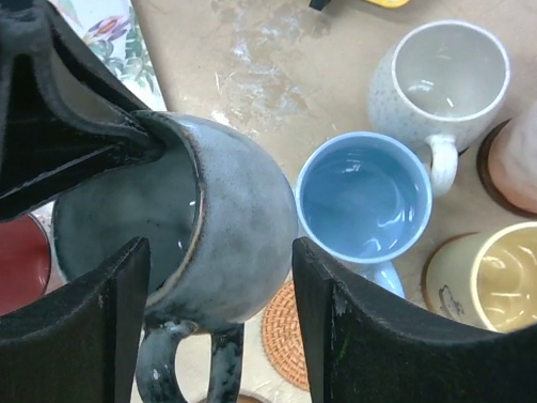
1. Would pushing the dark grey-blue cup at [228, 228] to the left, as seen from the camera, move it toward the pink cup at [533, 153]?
no
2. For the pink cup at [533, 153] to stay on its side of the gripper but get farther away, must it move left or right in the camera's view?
right
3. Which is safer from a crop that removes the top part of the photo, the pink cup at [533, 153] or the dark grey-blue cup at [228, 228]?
the dark grey-blue cup
